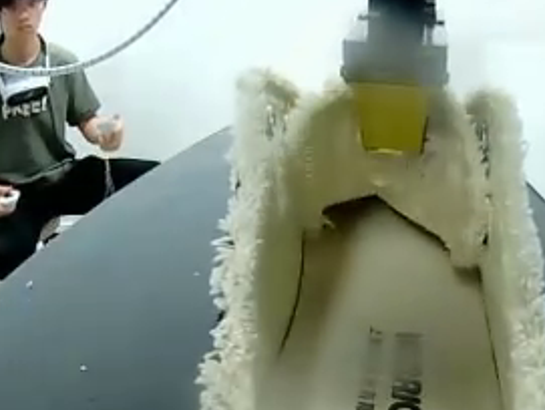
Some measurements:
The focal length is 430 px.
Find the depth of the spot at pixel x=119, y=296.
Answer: ~0.21 m
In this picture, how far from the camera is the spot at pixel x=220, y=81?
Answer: ~1.57 m
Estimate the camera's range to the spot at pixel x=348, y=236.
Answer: ~0.15 m
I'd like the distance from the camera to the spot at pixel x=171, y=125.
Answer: ~1.69 m
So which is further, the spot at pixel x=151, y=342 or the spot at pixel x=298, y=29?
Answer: the spot at pixel x=298, y=29
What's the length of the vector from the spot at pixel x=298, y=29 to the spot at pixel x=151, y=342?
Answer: ~1.42 m
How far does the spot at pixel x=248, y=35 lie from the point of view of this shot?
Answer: ~1.48 m
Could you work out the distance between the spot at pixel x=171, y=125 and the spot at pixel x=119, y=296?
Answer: ~1.56 m
